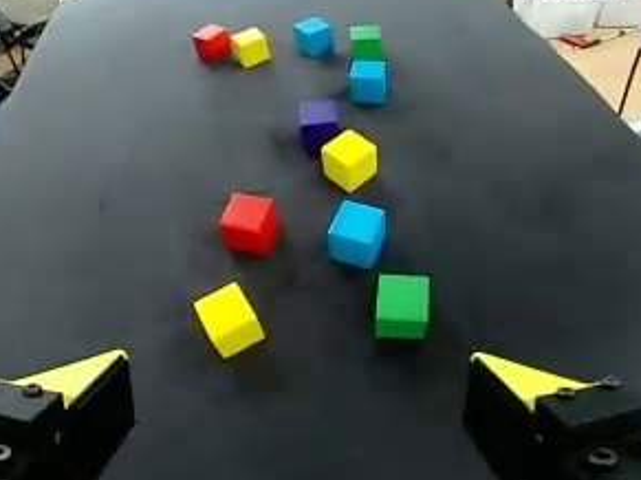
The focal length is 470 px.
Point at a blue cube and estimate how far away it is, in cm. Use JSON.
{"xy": [360, 225], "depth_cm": 29.9}
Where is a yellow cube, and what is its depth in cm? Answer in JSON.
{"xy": [234, 329], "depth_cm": 26.3}
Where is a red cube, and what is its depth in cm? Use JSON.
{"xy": [247, 219], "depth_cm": 31.6}
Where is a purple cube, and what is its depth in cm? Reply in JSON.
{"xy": [322, 126], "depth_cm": 37.5}
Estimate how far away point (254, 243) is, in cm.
31.9
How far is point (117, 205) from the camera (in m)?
0.383
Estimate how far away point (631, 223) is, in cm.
29.5
